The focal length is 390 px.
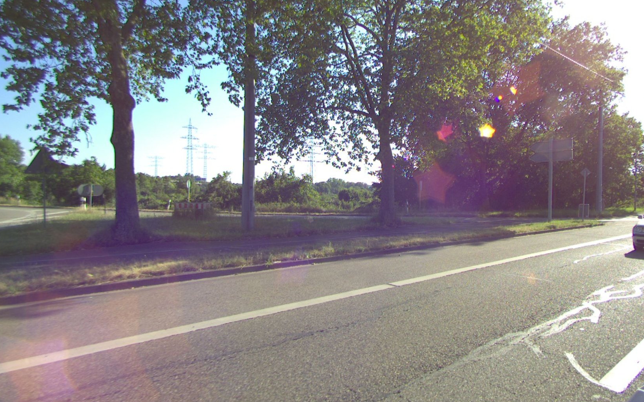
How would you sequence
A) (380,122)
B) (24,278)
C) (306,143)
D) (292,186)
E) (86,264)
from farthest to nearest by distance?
(292,186), (306,143), (380,122), (86,264), (24,278)

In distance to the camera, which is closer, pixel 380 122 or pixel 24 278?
pixel 24 278

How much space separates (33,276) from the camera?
640 centimetres

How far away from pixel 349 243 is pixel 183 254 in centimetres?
422

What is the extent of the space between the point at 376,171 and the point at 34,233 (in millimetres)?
14185

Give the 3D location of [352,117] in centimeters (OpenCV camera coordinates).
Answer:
(176, -460, 2210)

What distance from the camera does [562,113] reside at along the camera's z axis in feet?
108

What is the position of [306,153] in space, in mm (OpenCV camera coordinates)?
(-827, -2497, 21259)

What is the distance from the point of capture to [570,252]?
1024 cm

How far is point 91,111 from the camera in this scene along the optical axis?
41.5 feet

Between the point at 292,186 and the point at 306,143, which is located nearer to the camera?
the point at 306,143

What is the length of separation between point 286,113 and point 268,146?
4.18m

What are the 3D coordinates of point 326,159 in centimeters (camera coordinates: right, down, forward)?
(29, -224, 2204)

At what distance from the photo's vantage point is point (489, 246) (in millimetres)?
11343

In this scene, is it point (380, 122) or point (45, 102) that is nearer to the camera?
point (45, 102)

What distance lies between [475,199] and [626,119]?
54.0 ft

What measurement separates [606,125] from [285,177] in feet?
104

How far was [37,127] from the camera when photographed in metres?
12.1

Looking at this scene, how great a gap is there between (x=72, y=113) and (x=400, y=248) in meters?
11.2

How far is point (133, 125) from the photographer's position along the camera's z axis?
11361mm

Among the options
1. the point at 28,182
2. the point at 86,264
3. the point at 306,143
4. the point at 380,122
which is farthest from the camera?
the point at 28,182

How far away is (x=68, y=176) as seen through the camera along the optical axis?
172 ft

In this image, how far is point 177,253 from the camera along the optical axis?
360 inches
